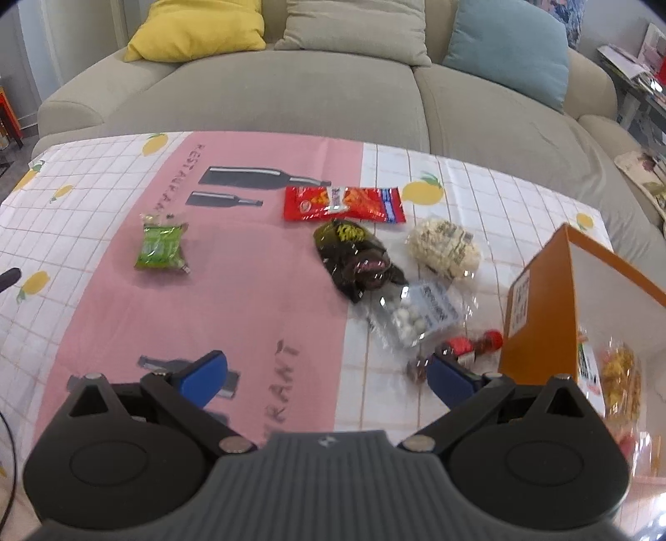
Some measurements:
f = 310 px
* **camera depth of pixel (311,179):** 39 centimeters
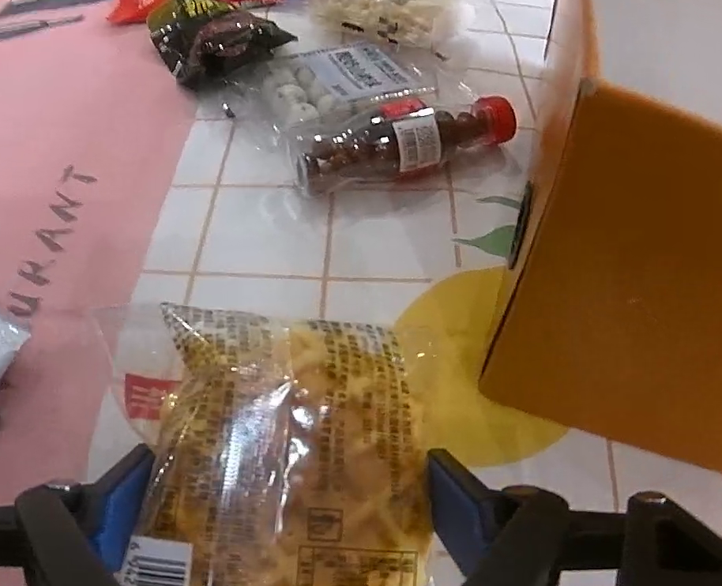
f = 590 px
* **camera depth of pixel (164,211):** 23 centimeters
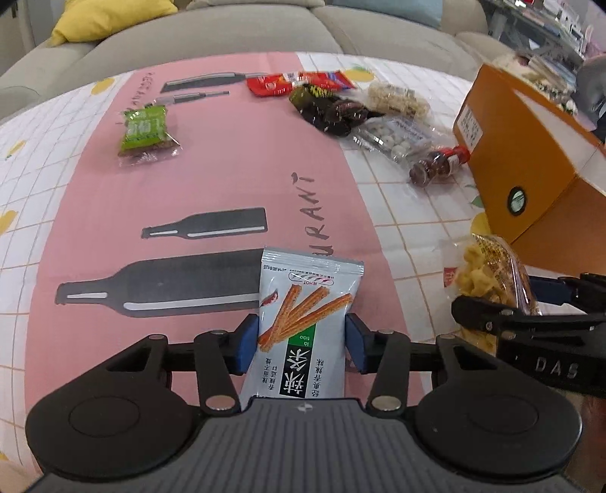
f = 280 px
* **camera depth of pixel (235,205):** 22 centimeters
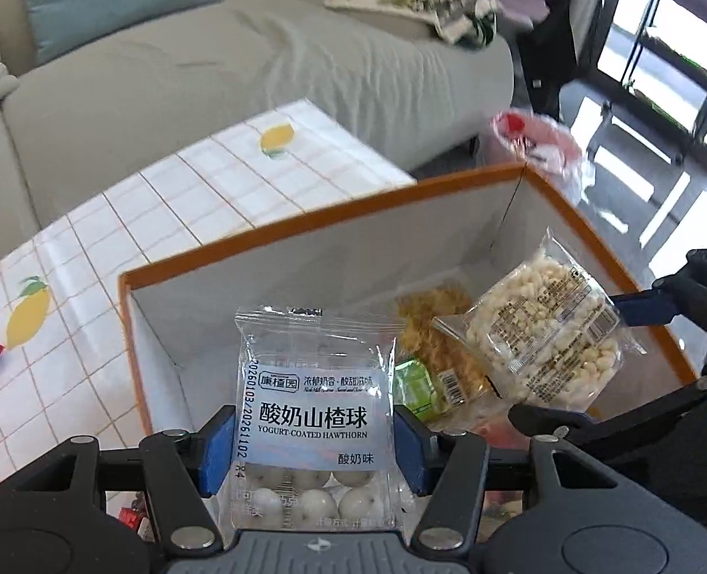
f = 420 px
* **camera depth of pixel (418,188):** 27 centimeters
